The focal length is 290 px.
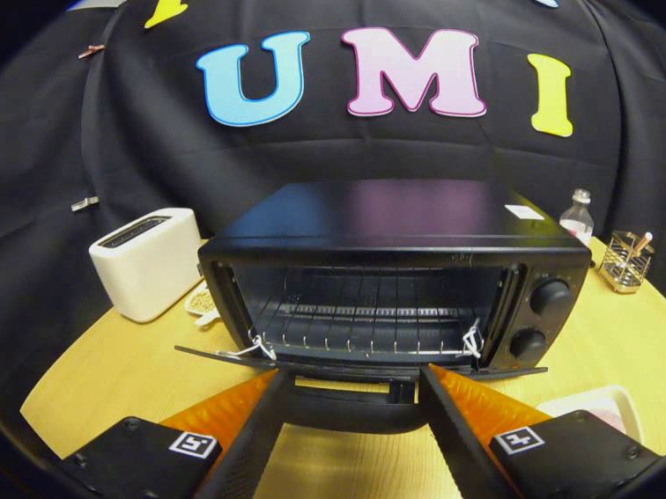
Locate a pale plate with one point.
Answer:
(603,409)

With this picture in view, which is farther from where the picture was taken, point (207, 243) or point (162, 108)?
point (162, 108)

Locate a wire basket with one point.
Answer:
(625, 261)

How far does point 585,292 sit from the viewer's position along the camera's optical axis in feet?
1.188

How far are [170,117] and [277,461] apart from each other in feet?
3.114

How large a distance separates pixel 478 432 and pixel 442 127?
76.1 cm

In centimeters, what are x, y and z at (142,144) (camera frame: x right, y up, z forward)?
(-61.5, 38.6, 71.7)

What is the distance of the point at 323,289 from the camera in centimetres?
38.0

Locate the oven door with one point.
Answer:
[351, 370]

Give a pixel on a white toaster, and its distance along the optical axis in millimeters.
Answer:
(147, 263), 404 millimeters

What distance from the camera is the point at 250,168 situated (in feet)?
2.455

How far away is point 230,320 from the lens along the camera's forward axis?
0.876 feet

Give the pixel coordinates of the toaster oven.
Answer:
[392, 282]

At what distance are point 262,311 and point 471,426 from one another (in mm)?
271

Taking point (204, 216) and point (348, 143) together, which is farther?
point (204, 216)

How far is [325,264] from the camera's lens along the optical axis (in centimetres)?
20.9

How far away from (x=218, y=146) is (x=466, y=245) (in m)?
0.760

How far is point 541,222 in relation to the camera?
0.215m

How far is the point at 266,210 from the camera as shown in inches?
12.03

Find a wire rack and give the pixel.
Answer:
[366,320]

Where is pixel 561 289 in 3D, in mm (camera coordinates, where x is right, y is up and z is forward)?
(184, -35, 178)

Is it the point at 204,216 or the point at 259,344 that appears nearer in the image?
the point at 259,344

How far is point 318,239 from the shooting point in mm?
222
